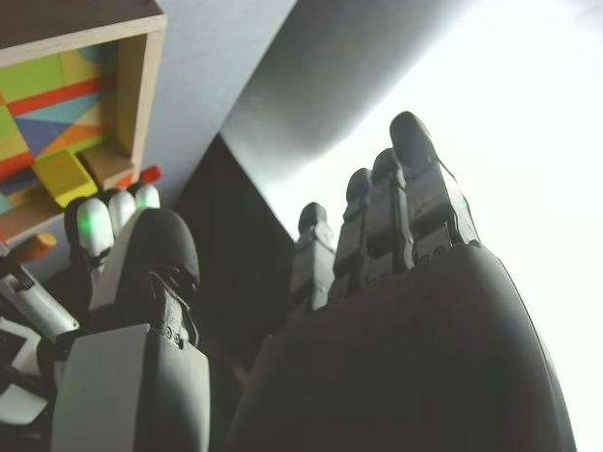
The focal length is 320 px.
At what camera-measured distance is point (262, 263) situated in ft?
2.497

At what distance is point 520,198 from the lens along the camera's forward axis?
398 millimetres

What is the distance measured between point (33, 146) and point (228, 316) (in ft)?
2.131

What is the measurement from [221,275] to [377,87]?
1.896 feet

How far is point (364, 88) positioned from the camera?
17.49 inches

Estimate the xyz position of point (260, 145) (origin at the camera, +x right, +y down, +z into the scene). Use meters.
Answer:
(-0.072, -0.140, 0.569)

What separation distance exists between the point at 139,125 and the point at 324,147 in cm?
32.9

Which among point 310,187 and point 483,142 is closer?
point 483,142

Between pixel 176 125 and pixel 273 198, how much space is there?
0.967 feet

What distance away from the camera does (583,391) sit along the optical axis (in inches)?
18.67

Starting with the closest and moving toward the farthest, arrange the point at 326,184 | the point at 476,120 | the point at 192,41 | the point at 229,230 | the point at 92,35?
the point at 92,35, the point at 192,41, the point at 476,120, the point at 326,184, the point at 229,230

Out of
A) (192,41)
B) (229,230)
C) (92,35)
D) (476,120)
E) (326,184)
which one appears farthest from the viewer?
(229,230)

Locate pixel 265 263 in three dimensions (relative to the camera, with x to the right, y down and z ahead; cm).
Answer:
(-8.4, 9.1, 75.7)

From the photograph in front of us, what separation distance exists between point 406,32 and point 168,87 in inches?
11.24

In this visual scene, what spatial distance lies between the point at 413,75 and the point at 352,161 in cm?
14.9

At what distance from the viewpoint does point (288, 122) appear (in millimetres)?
524

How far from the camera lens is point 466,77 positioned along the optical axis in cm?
36.7

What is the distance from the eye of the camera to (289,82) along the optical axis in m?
0.488

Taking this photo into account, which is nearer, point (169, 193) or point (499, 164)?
point (499, 164)

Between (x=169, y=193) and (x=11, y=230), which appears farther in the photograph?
(x=169, y=193)

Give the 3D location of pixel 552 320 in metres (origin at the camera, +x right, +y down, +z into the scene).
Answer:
(0.384, 0.145, 0.451)

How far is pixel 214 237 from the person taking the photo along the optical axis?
79.1 cm

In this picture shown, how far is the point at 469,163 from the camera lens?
0.413 meters
